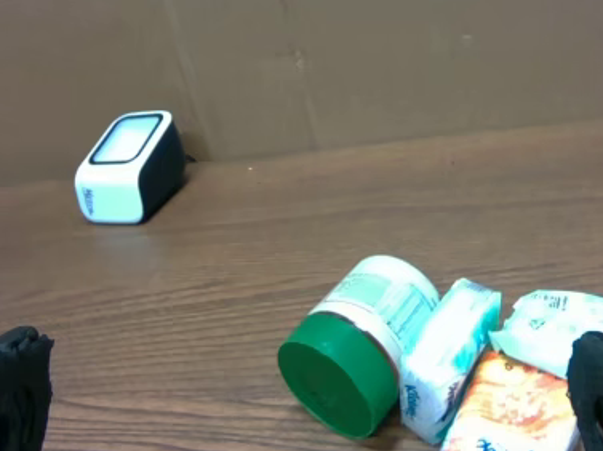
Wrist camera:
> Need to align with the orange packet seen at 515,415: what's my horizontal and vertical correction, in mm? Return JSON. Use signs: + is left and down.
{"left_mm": -93, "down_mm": 142}
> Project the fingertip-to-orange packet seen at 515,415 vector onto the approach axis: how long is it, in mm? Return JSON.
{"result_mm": 106}
